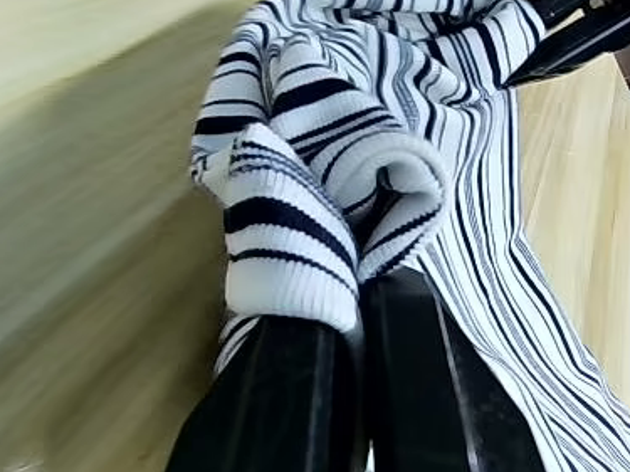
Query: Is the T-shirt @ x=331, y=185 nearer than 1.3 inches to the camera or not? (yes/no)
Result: no
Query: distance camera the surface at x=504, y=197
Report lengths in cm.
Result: I'd say 25.2 centimeters.
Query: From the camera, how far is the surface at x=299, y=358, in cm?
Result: The camera is 6.1 centimeters from the surface at x=299, y=358.
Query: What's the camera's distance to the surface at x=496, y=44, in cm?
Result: 17.9 centimeters or so.
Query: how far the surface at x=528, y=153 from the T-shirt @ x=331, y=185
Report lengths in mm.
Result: About 266 millimeters.
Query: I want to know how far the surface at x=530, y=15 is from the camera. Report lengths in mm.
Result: The depth is 183 millimeters.
